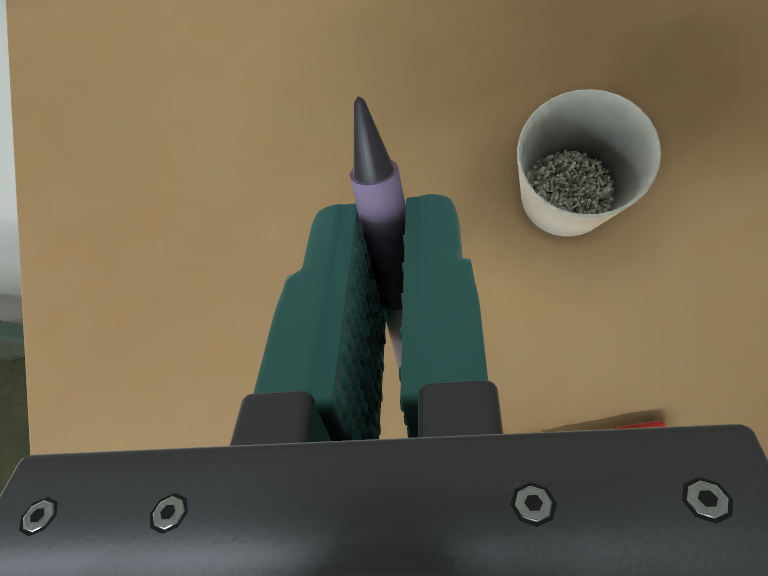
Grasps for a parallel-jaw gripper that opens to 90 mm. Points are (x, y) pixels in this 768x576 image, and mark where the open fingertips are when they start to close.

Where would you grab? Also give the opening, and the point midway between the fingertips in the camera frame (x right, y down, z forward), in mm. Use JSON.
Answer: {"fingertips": [[495, 162], [643, 224]], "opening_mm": 84, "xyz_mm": [99, -52, 291]}

